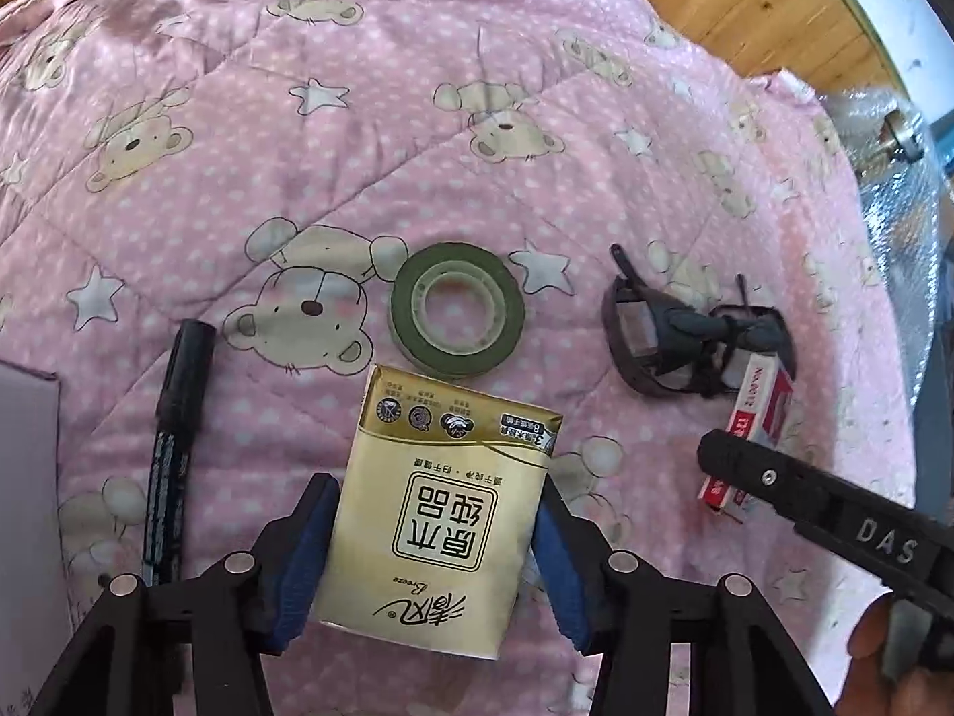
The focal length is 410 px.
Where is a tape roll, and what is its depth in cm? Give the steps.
Pixel: (443, 263)
Edge pixels: (389, 310), (525, 310)
Span in pixels = 525 - 389 = 136 px
Real span: about 4.9 cm
Depth = focal length * real span / span in pixels = 410 * 4.9 / 136 = 14.8 cm
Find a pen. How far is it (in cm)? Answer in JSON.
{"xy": [178, 412], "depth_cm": 11.2}
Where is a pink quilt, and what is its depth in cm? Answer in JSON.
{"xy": [223, 123], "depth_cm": 14.3}
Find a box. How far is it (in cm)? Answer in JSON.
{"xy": [447, 466], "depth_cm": 10.1}
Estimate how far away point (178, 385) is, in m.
0.113
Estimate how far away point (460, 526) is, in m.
0.099
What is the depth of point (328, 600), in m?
0.096
